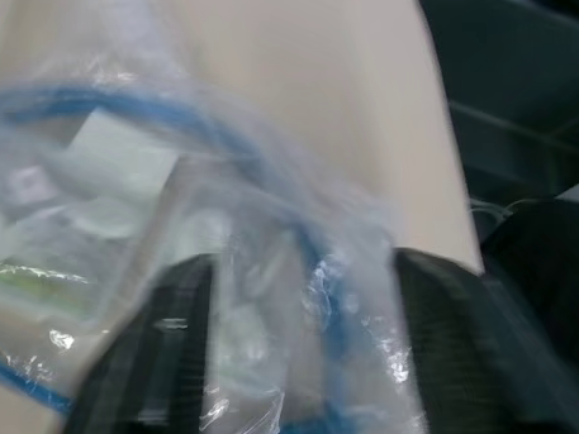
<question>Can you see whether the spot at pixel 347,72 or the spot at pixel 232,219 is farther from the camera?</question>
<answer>The spot at pixel 347,72</answer>
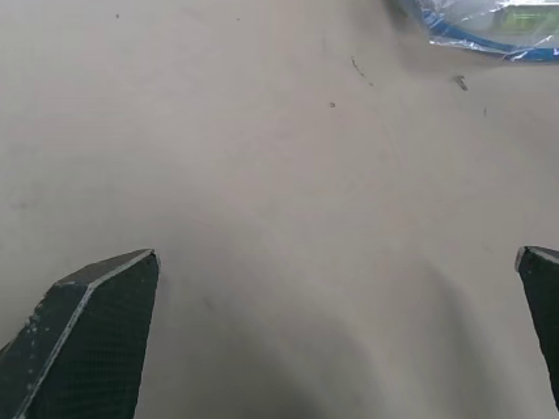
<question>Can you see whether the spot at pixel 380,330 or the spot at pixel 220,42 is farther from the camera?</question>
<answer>The spot at pixel 220,42</answer>
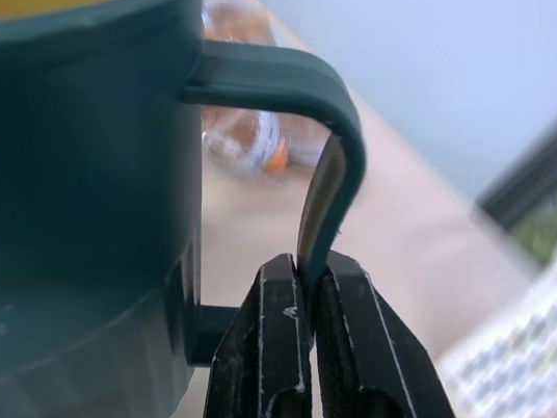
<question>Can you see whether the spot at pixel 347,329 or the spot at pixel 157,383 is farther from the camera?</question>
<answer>The spot at pixel 157,383</answer>
